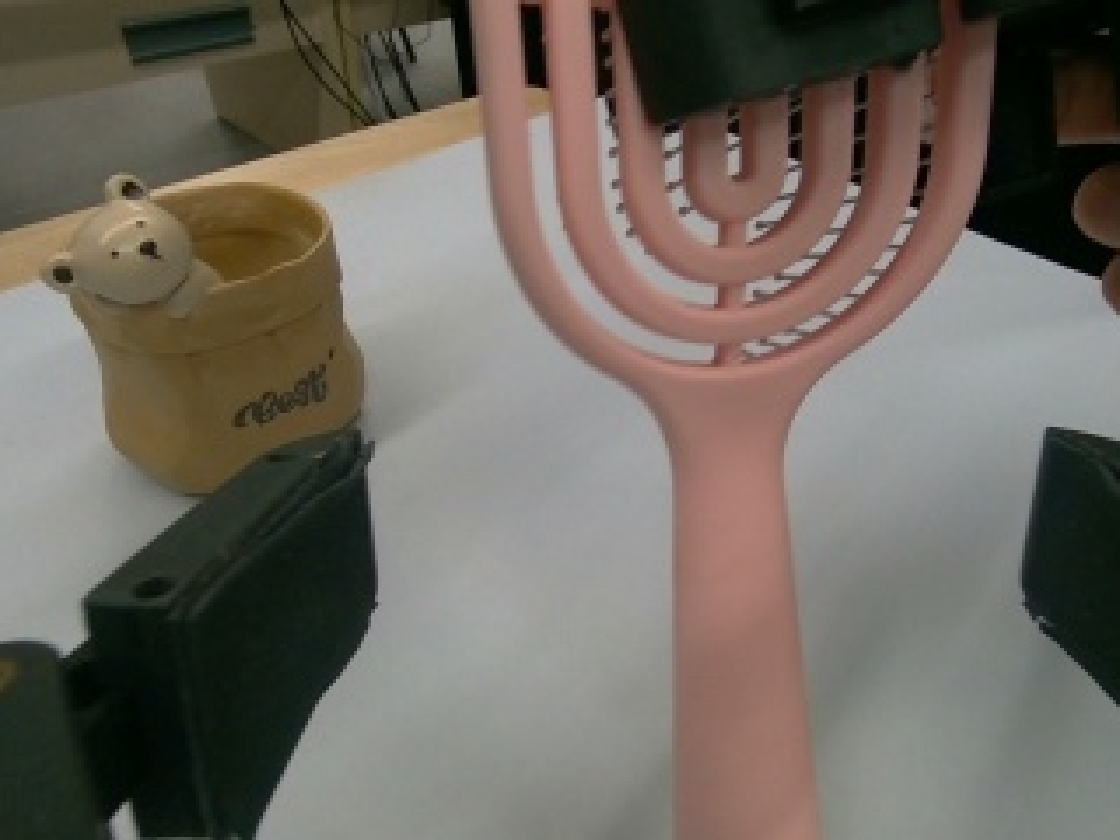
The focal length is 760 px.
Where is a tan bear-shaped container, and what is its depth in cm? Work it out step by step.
Location: (229, 372)
Edges: (101, 375), (337, 286)
Span in pixels = √((337 − 101)² + (375 − 286)²) = 252 px
Real span ≈ 7.6 cm
Depth = focal length × real span / span in pixels = 760 × 7.6 / 252 = 22.9 cm
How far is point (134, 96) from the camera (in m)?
1.957
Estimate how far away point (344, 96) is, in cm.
155.9
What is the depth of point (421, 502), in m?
0.266
